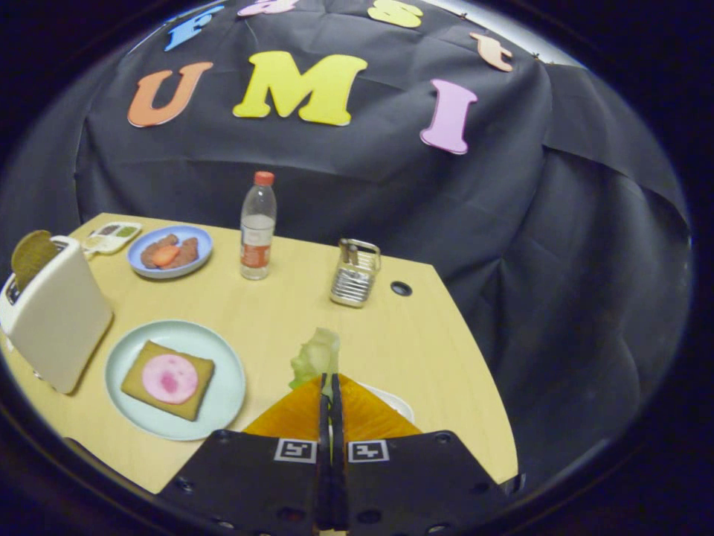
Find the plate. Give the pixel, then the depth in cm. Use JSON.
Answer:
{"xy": [222, 406], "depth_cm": 19.4}

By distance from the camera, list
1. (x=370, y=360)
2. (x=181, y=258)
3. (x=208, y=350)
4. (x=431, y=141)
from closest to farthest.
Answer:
(x=208, y=350)
(x=370, y=360)
(x=181, y=258)
(x=431, y=141)

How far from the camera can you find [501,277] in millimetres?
797

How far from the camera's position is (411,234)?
0.80 m

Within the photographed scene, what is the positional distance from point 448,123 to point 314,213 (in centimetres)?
55.3

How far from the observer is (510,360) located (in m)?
0.67

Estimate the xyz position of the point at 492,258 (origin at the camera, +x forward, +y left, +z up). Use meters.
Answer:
(0.816, -0.524, 0.043)

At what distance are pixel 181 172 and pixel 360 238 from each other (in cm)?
65.4

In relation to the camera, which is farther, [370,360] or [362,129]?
[362,129]

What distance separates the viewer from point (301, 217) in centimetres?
71.2

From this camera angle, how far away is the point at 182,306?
12.66 inches

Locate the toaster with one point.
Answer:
(55, 320)

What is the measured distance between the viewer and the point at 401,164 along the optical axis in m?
0.66

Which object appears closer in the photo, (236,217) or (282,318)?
(282,318)

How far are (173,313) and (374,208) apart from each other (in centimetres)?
63.4

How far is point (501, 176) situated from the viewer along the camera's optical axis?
2.181 feet

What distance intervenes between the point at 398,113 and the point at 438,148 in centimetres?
17.6

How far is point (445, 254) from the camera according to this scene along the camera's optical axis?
2.753ft

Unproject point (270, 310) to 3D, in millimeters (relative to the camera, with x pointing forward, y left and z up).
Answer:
(387, 148, -83)

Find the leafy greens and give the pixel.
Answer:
[317,356]
